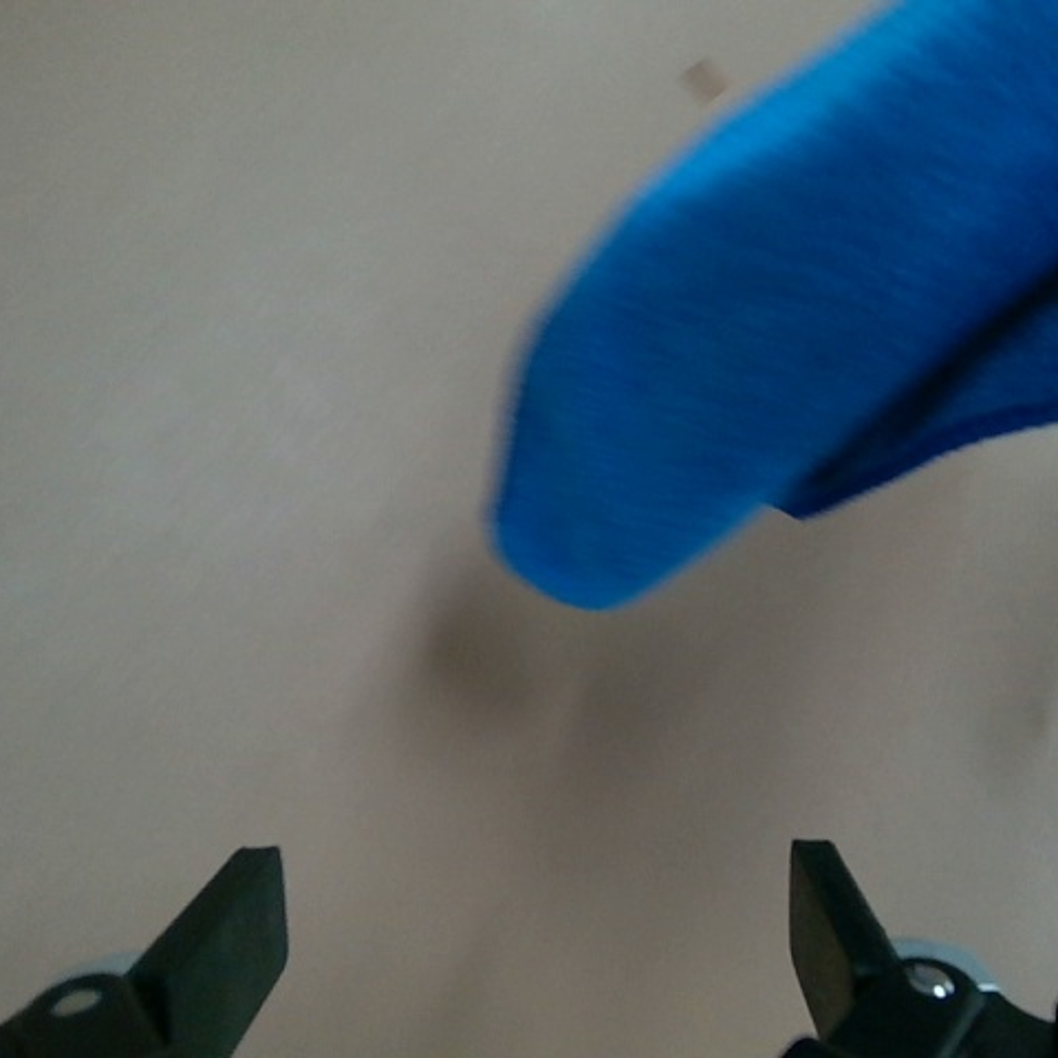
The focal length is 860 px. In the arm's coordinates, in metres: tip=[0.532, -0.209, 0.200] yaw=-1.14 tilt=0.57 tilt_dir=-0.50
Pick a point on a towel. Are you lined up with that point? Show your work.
Towel: pixel (1008, 214)
Going straight down, the gripper lands at: (340, 804)
Gap right in the picture ≈ 0.083 m
Gap up in the picture ≈ 0.129 m
Picture right, in the arm's axes = (cos(yaw), sin(yaw)) = (cos(-1.14), sin(-1.14)) = (0.418, -0.909)
Picture up, in the arm's axes = (-sin(yaw), cos(yaw)) = (0.909, 0.418)
Move = gap right · picture right + gap up · picture up = 0.083 · (0.418, -0.909) + 0.129 · (0.909, 0.418) = (0.152, -0.022) m
New position = tip + move = (0.532, -0.209) + (0.152, -0.022) = (0.684, -0.231) m
Distance to move = √(0.152² + (-0.022)²) = 0.154 m
Lined up (within 0.02 m)? 0.154 ≥ 0.02, so no
